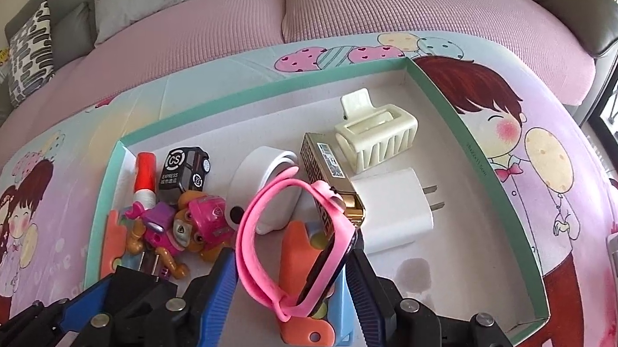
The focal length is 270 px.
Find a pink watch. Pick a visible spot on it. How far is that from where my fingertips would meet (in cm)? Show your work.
Where the fingertips would meet: pixel (290, 258), depth: about 12.9 cm
Pink watch: pixel (258, 284), depth: about 11.3 cm
Forward = object depth - fingertip depth = 11.3 - 12.9 = -1.6 cm
Right of the fingertips: about -1.4 cm
Down from the fingertips: about 0.8 cm
Distance = sqrt(forward^2 + right^2 + down^2) = sqrt((-1.6)^2 + (-1.4)^2 + 0.8^2) = 2.3 cm
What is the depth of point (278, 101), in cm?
22.7
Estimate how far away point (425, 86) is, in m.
0.191
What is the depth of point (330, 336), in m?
0.115
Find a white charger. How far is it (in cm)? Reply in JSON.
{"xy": [398, 210], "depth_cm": 13.5}
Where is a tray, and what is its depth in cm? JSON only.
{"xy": [475, 262], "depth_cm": 13.1}
